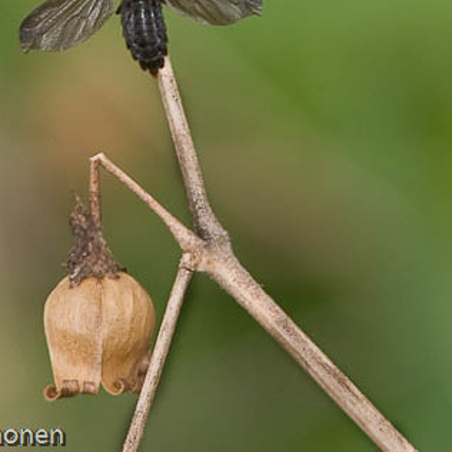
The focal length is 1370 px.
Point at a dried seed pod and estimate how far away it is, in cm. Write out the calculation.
Pixel: (96, 321)
Edges: (80, 205), (96, 392)
Apparent span = sqrt((96 - 80)^2 + (392 - 205)^2) = 188 px
Physical span: about 1.3 cm
Distance from the camera = focal length * physical span / apparent span = 1370 * 1.3 / 188 = 9.5 cm
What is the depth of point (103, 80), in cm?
11.5
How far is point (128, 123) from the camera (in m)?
0.114
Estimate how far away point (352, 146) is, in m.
0.111
